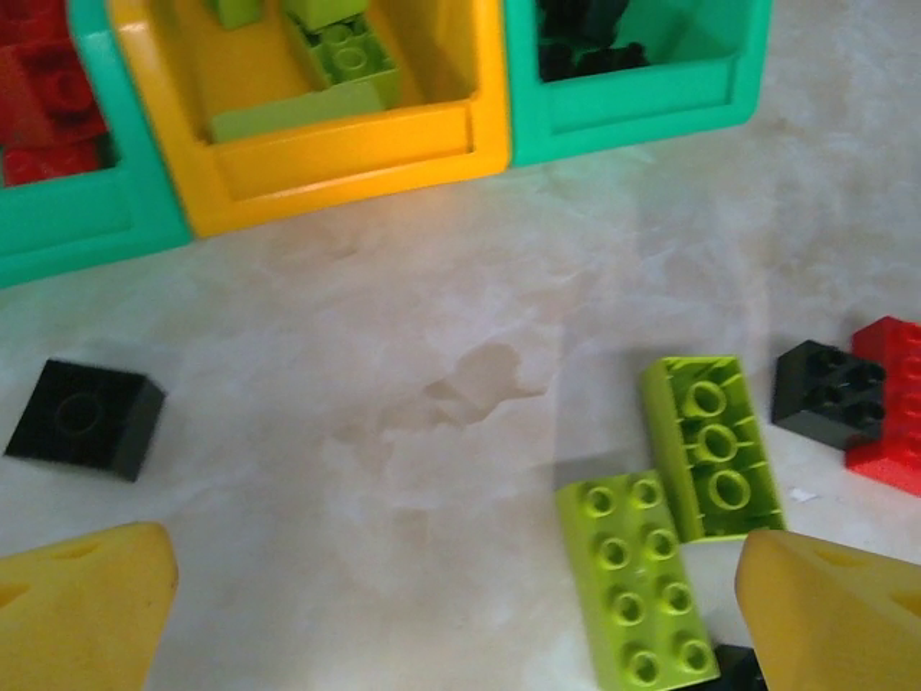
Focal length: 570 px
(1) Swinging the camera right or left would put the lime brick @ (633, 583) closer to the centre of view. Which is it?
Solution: Right.
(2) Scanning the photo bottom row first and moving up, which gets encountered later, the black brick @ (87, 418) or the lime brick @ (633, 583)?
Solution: The black brick.
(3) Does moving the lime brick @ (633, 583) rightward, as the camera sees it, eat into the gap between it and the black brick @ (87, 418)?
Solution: No.
